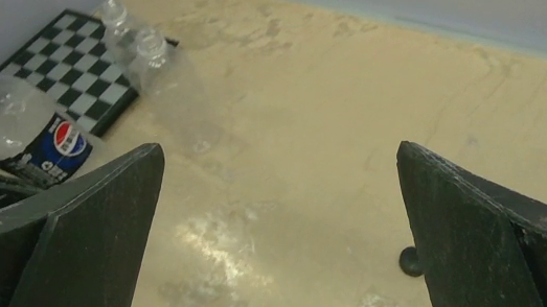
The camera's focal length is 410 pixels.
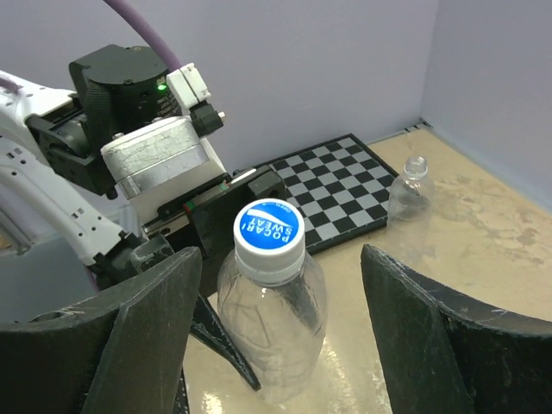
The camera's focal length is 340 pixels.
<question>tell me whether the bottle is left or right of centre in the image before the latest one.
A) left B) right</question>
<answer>A</answer>
